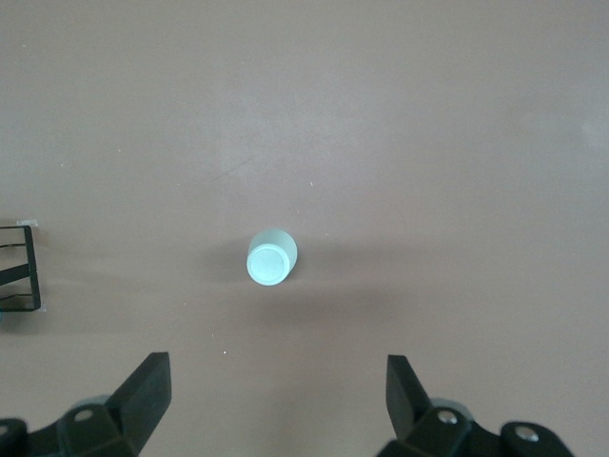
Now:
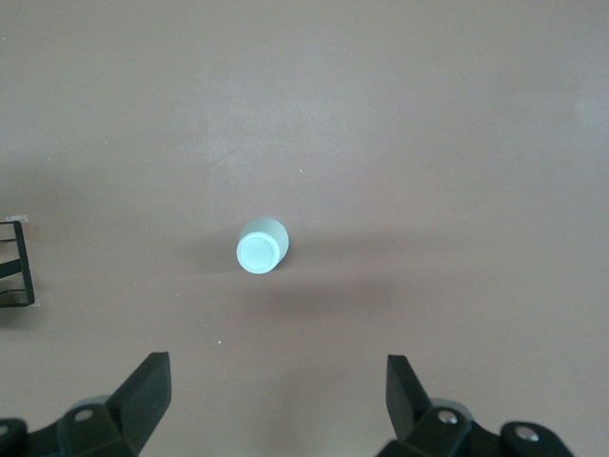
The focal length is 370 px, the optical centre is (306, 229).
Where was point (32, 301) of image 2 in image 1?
[38, 306]
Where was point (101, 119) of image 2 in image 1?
[115, 127]
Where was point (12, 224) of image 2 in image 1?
[22, 228]
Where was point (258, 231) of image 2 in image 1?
[269, 243]
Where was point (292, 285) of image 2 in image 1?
[299, 296]
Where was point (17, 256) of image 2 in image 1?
[26, 261]
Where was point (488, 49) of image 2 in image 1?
[498, 70]
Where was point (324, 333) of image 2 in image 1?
[330, 346]
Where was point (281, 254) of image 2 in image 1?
[290, 266]
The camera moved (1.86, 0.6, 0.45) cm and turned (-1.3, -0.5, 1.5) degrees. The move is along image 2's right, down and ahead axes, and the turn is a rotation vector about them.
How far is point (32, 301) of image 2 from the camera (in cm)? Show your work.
Match in image 1: (38, 306)
Lens distortion: small
With the camera's turn undone = (38, 306) rotated by (1.3, 0.5, -1.5) degrees = (46, 304)
Shift in x = 46 - 32 = 14 px
Pixels from centre = 46 - 306 = -260 px
Depth = (focal length * move right - pixels from centre * move ahead) / shift = (370 * 1.86 - (-260) * 0.45) / 14 = (688.2 - (-117)) / 14 = 805.2 / 14 = 57.5 cm
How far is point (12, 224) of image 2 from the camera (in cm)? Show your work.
Match in image 1: (22, 228)
Lens distortion: small
With the camera's turn undone = (22, 228) rotated by (1.3, 0.5, -1.5) degrees = (27, 227)
Shift in x = 27 - 12 = 15 px
Pixels from centre = 27 - 306 = -279 px
Depth = (focal length * move right - pixels from centre * move ahead) / shift = (370 * 1.86 - (-279) * 0.45) / 15 = (688.2 - (-125.55)) / 15 = 813.75 / 15 = 54.2 cm
